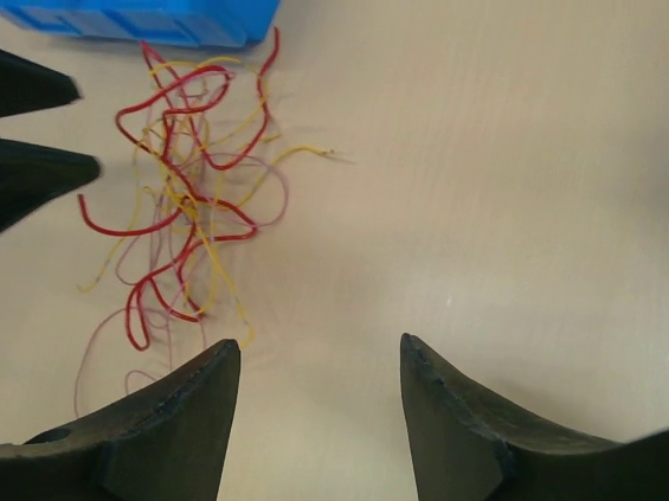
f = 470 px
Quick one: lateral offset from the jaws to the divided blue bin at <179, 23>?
8.8 centimetres to the left
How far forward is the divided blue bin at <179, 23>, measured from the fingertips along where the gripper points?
Around 22.4 centimetres
